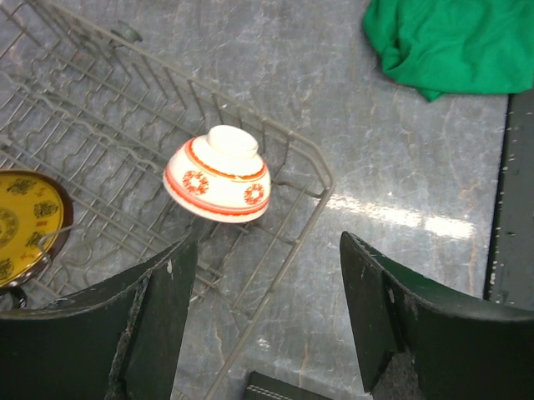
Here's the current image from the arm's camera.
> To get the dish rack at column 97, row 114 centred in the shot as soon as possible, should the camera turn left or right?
Left.
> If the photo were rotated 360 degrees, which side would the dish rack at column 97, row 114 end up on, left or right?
Left.
